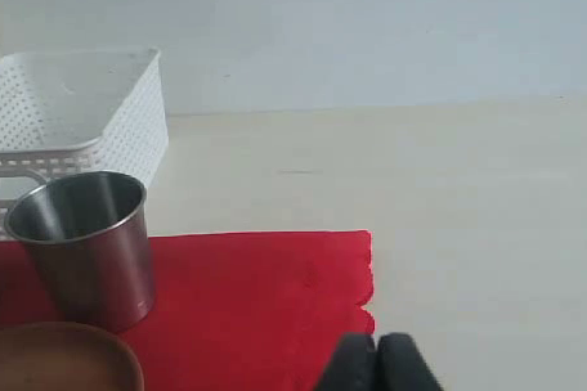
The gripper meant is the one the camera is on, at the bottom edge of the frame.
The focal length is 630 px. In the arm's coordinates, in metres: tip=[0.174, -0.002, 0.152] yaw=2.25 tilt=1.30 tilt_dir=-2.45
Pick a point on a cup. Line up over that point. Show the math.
Cup: pixel (85, 246)
Going straight down, the gripper lands: below the image
Error right in the image ≈ -0.161 m
Error up in the image ≈ 0.193 m
Image right, in the arm's axes = (cos(yaw), sin(yaw)) = (cos(2.25), sin(2.25)) = (-0.628, 0.778)
Image up, in the arm's axes = (-sin(yaw), cos(yaw)) = (-0.778, -0.628)
Move = error right · image right + error up · image up = -0.161 · (-0.628, 0.778) + 0.193 · (-0.778, -0.628) = (-0.049, -0.246) m
Goal = tip + move = (0.174, -0.002) + (-0.049, -0.246) = (0.125, -0.248) m
Length of the move = √((-0.049)² + (-0.246)²) = 0.251 m
Lined up before moving (within 0.02 m)? 0.251 ≥ 0.02, so no
